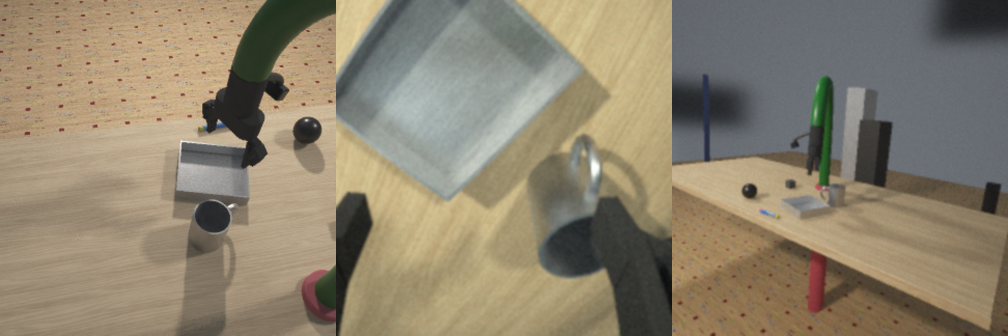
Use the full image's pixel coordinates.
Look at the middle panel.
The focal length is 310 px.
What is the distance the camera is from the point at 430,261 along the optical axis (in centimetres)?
34.7

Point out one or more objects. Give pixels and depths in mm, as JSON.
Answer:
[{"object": "tray", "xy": [447, 74], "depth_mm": 230}, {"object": "mug", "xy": [565, 204], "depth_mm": 217}]

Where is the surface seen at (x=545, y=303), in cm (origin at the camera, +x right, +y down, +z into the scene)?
(6.0, 19.4, 40.4)

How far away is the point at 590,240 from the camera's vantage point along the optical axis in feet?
0.872

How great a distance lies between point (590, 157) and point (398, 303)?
35.0 centimetres

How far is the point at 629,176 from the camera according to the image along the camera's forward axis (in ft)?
0.970

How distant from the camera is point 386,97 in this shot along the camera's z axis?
9.34 inches

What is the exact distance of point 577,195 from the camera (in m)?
0.221

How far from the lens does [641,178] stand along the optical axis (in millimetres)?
298

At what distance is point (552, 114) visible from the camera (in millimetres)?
256

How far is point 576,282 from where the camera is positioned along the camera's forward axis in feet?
1.249

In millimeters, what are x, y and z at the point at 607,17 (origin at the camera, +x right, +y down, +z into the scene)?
(85, -117, 214)

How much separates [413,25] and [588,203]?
0.186m
